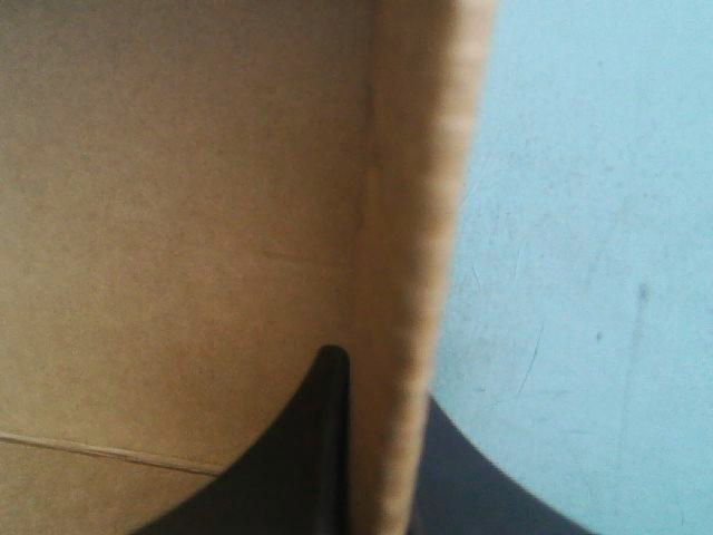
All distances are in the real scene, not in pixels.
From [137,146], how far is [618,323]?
27.2 cm

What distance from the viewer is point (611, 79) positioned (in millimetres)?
342

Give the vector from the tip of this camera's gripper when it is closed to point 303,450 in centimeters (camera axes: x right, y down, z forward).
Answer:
(-0.9, -0.2, -4.4)

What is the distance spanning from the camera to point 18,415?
0.610 feet

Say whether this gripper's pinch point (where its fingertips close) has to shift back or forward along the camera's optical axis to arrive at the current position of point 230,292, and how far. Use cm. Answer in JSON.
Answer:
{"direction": "forward", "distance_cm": 5.7}

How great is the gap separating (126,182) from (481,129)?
0.229 m

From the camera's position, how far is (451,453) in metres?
0.079

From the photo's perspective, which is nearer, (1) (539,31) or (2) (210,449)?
(2) (210,449)

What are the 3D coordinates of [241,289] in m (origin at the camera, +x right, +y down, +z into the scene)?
(-0.037, 0.016, 0.179)

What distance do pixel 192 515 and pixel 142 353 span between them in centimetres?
13.2

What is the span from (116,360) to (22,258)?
4.3 centimetres

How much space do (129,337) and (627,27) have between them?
0.340m

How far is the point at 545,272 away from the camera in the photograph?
0.321 metres

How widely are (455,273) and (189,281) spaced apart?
182 millimetres

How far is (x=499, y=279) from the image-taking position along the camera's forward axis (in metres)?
0.320

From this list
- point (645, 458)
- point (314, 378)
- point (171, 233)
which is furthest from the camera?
point (645, 458)

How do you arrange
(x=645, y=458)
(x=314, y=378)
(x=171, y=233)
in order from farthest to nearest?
1. (x=645, y=458)
2. (x=171, y=233)
3. (x=314, y=378)

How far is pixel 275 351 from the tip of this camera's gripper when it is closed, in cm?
6.9

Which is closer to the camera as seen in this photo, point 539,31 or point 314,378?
point 314,378

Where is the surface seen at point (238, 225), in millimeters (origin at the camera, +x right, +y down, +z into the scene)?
(-37, -5, 174)

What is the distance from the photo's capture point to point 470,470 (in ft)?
0.245

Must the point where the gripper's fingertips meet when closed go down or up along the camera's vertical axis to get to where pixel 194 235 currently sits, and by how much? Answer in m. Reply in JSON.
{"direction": "up", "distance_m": 0.034}

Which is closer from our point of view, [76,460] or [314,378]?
[314,378]

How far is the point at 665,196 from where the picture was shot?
0.328 meters

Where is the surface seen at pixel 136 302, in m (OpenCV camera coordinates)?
(-0.070, 0.020, 0.179)

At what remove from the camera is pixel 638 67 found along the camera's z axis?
0.344 metres

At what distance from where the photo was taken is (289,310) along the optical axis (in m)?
0.182
